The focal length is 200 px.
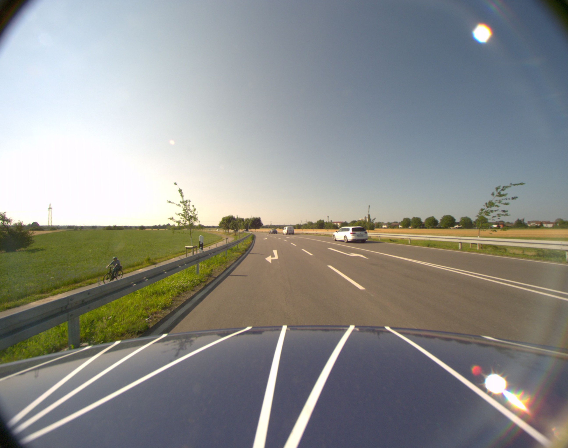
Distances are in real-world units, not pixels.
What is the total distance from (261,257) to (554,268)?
11.4 meters

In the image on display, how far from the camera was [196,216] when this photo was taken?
14.2 metres

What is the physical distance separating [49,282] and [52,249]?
101 ft

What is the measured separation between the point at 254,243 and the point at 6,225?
43.6 m

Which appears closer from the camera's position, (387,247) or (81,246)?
(387,247)

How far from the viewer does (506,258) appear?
8.72 meters

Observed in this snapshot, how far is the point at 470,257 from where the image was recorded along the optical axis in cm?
939

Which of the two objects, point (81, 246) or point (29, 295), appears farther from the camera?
point (81, 246)

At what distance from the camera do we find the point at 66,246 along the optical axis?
38117 millimetres

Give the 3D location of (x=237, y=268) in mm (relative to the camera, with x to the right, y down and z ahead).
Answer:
(-1998, 1774, 8327)

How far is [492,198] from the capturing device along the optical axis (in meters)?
13.7

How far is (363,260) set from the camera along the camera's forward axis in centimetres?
931

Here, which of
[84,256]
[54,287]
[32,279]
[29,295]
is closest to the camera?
[29,295]

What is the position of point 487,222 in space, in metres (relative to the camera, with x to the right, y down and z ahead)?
(14.32, -0.30, 14.11)

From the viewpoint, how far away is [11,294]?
10.3 metres

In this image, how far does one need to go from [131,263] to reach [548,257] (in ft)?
93.5

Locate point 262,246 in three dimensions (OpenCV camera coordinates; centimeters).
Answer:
(-194, 178, 1724)

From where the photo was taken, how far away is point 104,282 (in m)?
12.9

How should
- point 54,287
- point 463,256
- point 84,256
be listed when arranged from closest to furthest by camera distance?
point 463,256, point 54,287, point 84,256

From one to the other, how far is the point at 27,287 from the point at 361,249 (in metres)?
20.5

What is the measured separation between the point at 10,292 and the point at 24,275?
15.5 feet

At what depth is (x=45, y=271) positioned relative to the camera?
1665 cm

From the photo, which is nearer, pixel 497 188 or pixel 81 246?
pixel 497 188
